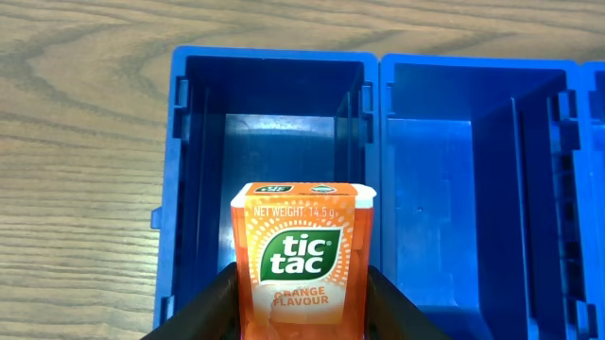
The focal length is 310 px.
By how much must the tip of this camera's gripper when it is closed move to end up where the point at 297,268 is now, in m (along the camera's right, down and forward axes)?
(0.000, -0.010, -0.017)

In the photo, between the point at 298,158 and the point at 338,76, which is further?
the point at 298,158

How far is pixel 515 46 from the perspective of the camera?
23.8 centimetres

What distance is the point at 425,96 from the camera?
187mm

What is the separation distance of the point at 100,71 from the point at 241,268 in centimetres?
22.3

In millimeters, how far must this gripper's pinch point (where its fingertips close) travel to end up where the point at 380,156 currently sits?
72

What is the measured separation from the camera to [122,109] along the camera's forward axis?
22.5cm

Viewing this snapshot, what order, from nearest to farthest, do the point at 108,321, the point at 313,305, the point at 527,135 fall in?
the point at 313,305 → the point at 527,135 → the point at 108,321

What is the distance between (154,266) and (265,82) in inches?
5.76

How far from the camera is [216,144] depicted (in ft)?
0.657

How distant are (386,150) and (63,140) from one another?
0.226 m

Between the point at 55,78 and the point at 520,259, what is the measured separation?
13.09 inches

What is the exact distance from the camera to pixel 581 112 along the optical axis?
14.3cm

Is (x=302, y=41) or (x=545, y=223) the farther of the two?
(x=302, y=41)

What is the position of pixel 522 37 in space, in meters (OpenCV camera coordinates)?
(0.178, -0.105, 0.239)

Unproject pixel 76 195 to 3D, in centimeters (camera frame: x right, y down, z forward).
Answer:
(-15.6, 1.8, 21.6)

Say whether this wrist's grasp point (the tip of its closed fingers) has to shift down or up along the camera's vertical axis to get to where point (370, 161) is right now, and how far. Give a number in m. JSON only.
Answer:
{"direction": "up", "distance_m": 0.040}

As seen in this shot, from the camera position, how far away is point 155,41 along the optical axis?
23.2 cm

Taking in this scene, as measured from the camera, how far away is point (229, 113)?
22.2cm

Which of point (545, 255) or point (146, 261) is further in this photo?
point (146, 261)

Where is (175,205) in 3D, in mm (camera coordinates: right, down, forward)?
(-54, 15, 136)

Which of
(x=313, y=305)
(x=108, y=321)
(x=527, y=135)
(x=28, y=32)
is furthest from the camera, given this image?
(x=28, y=32)

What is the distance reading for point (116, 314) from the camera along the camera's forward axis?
0.677ft

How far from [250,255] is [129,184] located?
0.176m

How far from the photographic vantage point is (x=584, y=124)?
14.3cm

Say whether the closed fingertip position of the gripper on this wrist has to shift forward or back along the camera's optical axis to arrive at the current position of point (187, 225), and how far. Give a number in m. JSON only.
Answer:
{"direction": "forward", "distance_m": 0.054}

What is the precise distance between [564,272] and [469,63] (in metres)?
0.110
